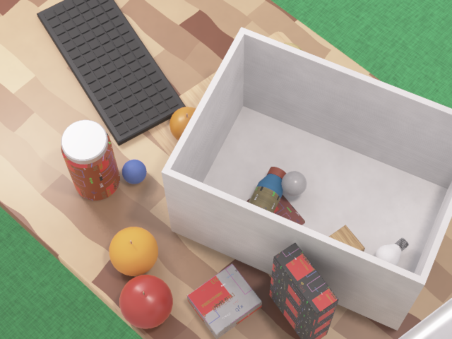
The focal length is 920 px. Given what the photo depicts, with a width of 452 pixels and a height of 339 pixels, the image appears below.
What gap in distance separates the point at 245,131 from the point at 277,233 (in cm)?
30.9

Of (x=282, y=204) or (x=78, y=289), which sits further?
(x=78, y=289)

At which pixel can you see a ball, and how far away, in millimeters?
(294,183), 1420 millimeters

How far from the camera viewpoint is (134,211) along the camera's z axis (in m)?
1.47

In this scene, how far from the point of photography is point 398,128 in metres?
1.38

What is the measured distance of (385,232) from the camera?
4.737 feet

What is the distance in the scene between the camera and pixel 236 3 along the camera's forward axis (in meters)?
1.64

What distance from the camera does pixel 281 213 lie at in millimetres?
1458

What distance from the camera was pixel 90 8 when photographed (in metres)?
1.61

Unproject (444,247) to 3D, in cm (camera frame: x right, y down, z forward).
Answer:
(34.2, 12.2, 143.5)

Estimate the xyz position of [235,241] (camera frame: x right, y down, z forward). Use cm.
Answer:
(1.4, 10.7, 136.1)

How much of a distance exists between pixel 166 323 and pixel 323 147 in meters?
0.39

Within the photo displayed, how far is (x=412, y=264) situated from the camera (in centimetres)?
142.1

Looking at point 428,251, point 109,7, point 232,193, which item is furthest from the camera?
point 109,7

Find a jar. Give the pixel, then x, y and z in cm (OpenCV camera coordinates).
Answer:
(90, 159), at (-19.8, -1.4, 134.5)

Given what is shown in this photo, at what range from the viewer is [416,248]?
143.1cm

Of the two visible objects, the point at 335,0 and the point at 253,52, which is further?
the point at 335,0

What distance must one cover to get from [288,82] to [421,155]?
9.27 inches

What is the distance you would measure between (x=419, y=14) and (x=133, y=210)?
1.54m
